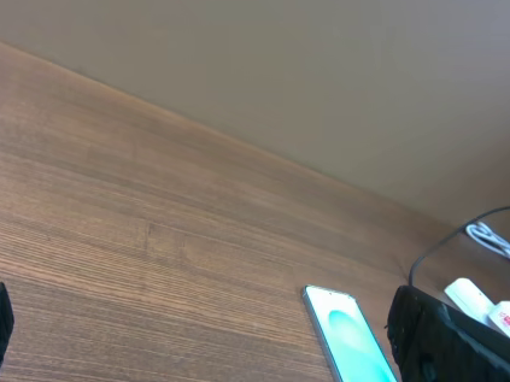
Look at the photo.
The distance from the fingertips to the phone is 334 millimetres.
